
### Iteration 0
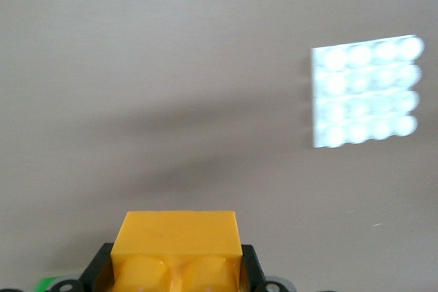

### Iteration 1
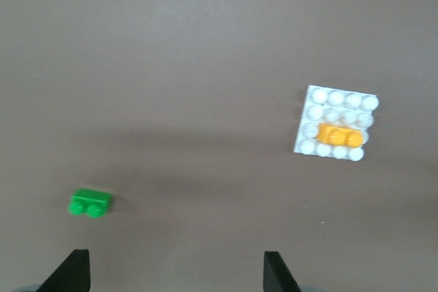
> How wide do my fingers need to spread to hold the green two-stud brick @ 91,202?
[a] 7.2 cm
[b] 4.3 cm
[a] 7.2 cm
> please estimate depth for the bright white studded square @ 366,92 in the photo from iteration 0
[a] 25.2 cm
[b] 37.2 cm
[b] 37.2 cm
